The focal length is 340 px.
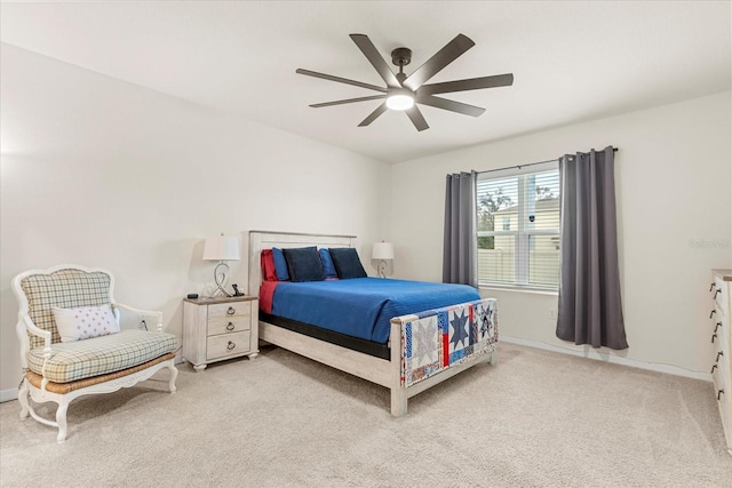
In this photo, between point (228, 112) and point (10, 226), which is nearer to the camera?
point (10, 226)

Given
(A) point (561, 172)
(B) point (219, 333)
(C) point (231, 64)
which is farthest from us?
(A) point (561, 172)

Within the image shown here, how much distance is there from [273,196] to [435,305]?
2372 millimetres

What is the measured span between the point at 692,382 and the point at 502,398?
180cm

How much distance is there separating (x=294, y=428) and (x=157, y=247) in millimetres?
2125

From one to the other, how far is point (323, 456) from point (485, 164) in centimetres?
383

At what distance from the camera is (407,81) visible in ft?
7.30

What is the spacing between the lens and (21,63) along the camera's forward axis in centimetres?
248

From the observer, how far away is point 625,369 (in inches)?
126

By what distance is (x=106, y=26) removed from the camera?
2.19 metres

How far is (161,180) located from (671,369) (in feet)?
16.4

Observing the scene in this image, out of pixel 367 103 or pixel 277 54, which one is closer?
pixel 277 54

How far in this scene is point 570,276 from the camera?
361 centimetres

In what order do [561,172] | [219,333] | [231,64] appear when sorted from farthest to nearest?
[561,172] → [219,333] → [231,64]

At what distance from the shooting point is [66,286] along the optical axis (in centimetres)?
246

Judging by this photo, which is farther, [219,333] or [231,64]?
[219,333]

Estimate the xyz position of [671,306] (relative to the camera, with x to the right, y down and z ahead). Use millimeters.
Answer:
(2822, 580, 3139)

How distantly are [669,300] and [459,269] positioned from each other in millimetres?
2059

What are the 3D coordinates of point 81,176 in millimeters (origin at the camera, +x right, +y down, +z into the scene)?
(-2284, -542, 2734)

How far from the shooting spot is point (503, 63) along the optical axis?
251 centimetres

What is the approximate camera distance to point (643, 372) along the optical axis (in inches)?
123

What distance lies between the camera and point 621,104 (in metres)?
3.19

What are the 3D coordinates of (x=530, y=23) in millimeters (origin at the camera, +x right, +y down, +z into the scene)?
(1001, -1347, 2076)
